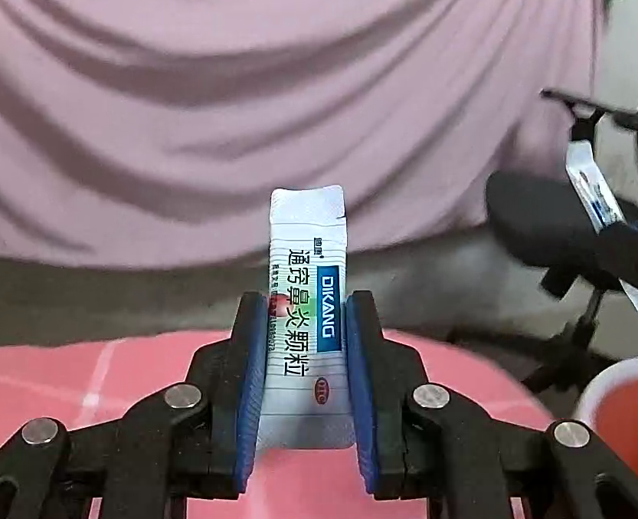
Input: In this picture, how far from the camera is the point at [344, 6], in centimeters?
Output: 87.5
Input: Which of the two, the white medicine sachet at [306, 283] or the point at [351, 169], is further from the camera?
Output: point at [351, 169]
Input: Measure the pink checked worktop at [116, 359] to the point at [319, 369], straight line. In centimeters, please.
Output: 23.9
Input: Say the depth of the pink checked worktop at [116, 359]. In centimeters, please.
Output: 30.0
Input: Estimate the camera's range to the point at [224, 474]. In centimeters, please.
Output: 6.9
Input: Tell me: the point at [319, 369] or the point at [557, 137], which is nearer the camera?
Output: point at [319, 369]
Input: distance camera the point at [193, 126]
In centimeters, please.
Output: 90.9
